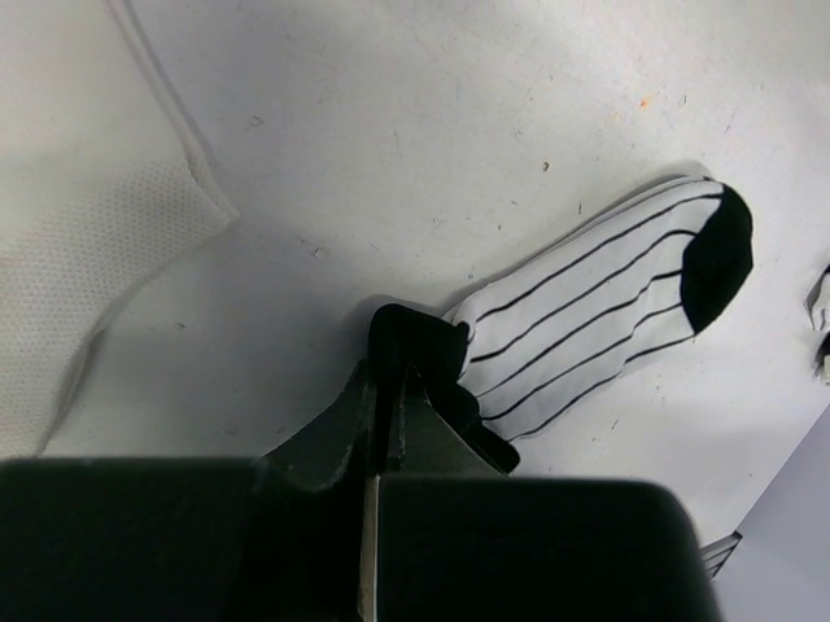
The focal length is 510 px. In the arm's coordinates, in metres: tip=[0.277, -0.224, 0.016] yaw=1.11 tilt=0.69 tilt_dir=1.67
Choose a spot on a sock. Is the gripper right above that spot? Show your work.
Sock: at (629, 285)
Spot straight below the gripper: (379, 361)
Error right in the image ~ 0.107 m
Error up in the image ~ 0.001 m
Image right, in the arm's axes = (cos(yaw), sin(yaw)) = (cos(1.11), sin(1.11)) = (0.445, 0.896)
Image up, in the arm's axes = (-sin(yaw), cos(yaw)) = (-0.896, 0.445)
Move = error right * image right + error up * image up = 0.107 * (0.445, 0.896) + 0.001 * (-0.896, 0.445) = (0.047, 0.096) m
Goal = tip + move = (0.277, -0.224) + (0.047, 0.096) = (0.324, -0.128) m
Length of the move = sqrt(0.047**2 + 0.096**2) = 0.107 m
Lined up (within 0.02 m)? 0.107 >= 0.02, so no
